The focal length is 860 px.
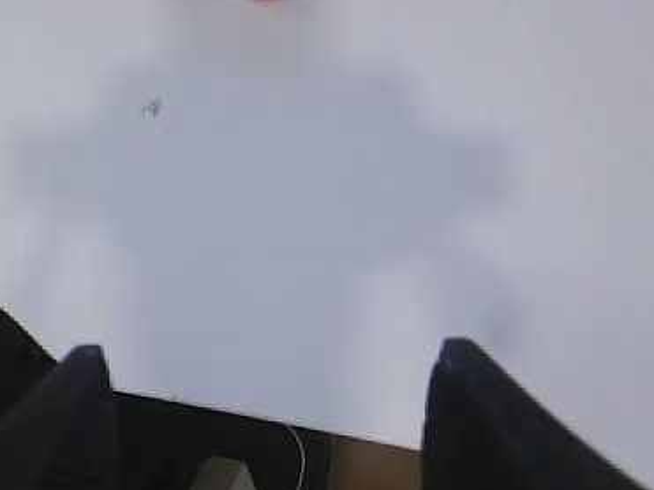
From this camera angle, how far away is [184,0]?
0.967 ft

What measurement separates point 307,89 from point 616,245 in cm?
11.4

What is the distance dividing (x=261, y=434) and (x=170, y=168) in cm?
70.3

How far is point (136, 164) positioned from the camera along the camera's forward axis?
11.63 inches

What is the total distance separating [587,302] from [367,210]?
77 mm

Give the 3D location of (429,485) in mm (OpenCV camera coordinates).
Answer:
(13, 32, 119)

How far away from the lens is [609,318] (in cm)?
29.0

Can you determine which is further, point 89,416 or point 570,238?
point 570,238

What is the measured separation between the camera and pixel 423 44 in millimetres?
292

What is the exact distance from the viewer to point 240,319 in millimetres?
295

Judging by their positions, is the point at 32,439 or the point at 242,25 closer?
the point at 32,439

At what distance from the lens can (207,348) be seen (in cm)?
29.5

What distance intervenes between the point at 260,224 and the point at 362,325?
48 millimetres

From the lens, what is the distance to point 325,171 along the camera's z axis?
29.3 centimetres

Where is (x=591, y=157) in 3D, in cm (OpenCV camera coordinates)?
(8.7, -2.9, 29.0)

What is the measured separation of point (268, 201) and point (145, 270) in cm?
4.9

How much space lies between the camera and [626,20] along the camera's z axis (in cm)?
28.9

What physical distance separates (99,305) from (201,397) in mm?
47

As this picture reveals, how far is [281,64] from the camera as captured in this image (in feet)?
0.964

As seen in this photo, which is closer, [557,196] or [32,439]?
[32,439]

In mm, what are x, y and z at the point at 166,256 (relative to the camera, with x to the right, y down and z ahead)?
(-55, 4, 295)
